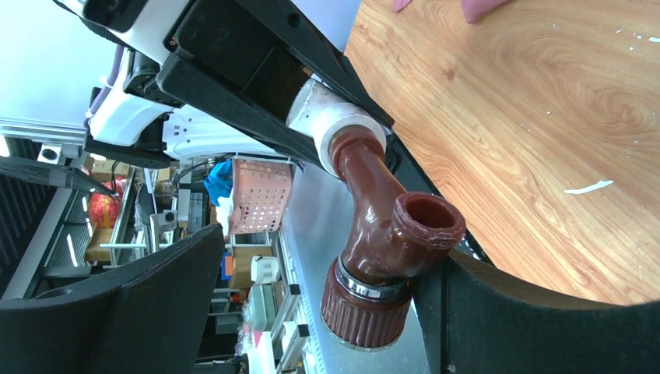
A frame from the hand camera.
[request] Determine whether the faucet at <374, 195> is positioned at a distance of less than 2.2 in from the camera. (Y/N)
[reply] N
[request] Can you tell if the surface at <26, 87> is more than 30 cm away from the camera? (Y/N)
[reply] Y
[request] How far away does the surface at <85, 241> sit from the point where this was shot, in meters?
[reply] The surface at <85, 241> sits about 4.268 m away.
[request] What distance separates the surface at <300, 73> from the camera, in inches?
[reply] It's 9.3 in away.
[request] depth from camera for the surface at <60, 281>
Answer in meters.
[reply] I'd estimate 4.122 m.
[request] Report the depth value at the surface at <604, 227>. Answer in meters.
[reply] About 0.241 m from the camera.
